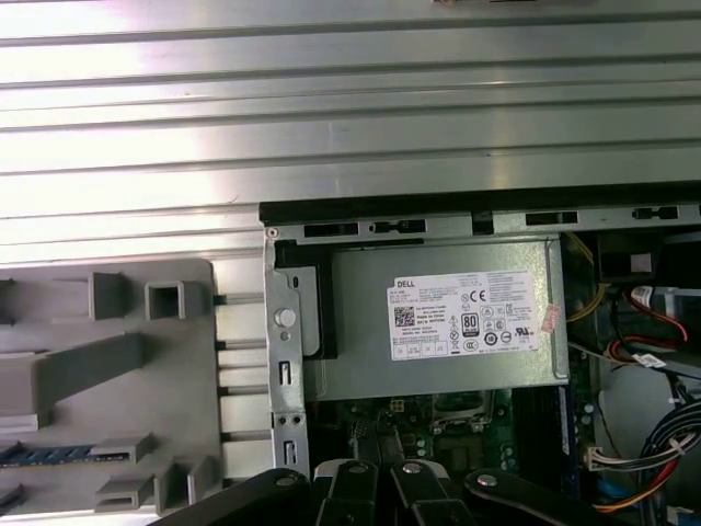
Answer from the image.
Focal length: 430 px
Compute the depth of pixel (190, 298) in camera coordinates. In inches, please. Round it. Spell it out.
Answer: fourteen inches
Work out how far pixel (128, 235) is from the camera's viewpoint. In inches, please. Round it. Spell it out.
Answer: fifteen inches
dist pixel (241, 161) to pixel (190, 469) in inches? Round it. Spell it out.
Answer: eleven inches
